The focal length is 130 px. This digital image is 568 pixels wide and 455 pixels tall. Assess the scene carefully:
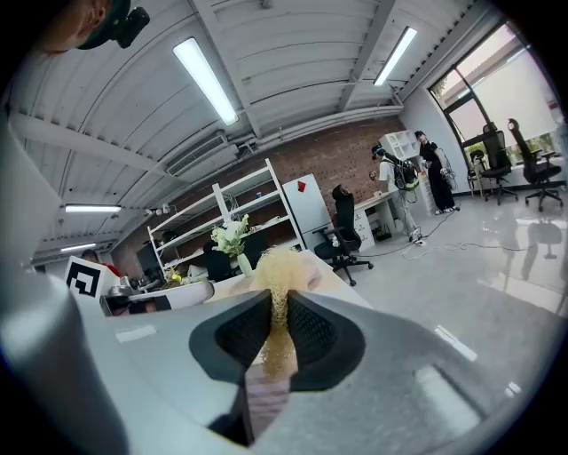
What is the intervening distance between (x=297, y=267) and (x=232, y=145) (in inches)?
105.26

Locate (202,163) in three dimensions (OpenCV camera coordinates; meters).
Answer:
(-1.509, -1.145, 2.262)

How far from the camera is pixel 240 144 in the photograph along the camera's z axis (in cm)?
229.1

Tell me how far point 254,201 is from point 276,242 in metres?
0.947

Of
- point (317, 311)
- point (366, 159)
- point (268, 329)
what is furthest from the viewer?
point (366, 159)

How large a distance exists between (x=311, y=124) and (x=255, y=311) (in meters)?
2.999

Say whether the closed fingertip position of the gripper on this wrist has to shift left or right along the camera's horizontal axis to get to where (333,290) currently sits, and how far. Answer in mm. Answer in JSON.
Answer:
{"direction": "right", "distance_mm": 142}

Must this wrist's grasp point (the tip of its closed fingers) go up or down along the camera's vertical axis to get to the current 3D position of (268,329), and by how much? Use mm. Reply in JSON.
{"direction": "down", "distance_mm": 37}

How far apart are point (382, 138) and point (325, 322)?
3776mm

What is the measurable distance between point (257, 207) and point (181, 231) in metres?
2.044

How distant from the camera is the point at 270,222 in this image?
209.2 centimetres

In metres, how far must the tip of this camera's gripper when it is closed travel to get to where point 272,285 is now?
0.006

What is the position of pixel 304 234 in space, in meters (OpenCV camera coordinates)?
(0.372, 0.171, 2.038)

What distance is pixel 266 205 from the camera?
2648mm

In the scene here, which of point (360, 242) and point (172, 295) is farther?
point (360, 242)

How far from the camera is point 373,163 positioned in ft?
8.253

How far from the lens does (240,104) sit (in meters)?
1.551

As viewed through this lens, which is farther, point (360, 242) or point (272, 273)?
point (360, 242)

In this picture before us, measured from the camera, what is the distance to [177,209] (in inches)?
112.52

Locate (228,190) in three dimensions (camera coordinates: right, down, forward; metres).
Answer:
(-0.908, -0.565, 2.212)

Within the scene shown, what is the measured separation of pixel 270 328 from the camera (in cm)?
9.7

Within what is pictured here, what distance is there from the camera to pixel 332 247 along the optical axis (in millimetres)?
1555

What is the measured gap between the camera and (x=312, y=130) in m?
2.420

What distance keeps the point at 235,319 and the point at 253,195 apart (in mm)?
2744

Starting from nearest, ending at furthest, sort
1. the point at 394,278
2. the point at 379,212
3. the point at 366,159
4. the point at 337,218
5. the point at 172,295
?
the point at 172,295
the point at 394,278
the point at 337,218
the point at 379,212
the point at 366,159

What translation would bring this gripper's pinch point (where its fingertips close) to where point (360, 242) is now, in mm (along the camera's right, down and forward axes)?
(966, 176, 1350)

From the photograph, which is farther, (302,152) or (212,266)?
(302,152)
